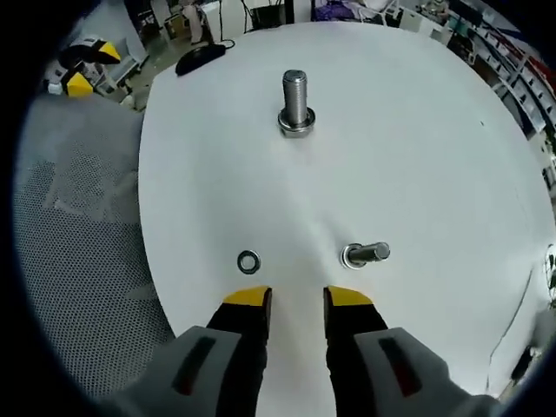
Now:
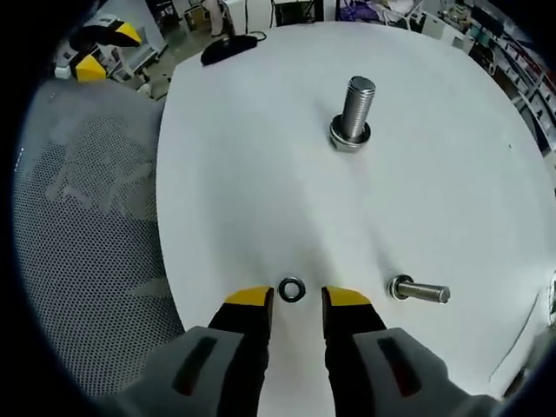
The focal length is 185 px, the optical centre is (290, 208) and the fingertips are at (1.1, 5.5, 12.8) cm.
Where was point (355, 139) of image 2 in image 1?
[302, 124]
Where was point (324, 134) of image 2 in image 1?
[275, 125]
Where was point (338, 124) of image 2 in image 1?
[285, 114]
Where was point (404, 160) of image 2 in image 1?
[353, 139]
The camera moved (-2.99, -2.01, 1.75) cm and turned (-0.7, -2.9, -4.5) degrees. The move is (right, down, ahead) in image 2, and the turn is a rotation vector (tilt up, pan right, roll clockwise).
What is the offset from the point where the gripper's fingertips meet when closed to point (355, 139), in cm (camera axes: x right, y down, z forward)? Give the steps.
In image 1: (302, 124)
Lens distortion: too large to triangulate
Depth by eye ≈ 13.9 cm
Right of the camera ≈ 5.4 cm
Down from the camera ≈ -5.7 cm
Offset = (right, down, depth) - fingertips = (5.4, -5.7, 13.9) - (1.1, 5.5, 12.8) = (4.3, -11.2, 1.1) cm
If I closed now, would that point be between the fingertips? no
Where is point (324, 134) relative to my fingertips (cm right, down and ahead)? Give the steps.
In image 1: (275, 125)
Lens distortion: too large to triangulate
Depth by eye ≈ 16.2 cm
Right of the camera ≈ 3.2 cm
Down from the camera ≈ -7.0 cm
Offset = (right, down, depth) - fingertips = (3.2, -7.0, 16.2) - (1.1, 5.5, 12.8) = (2.1, -12.5, 3.4) cm
If I closed now, would that point be between the fingertips? no
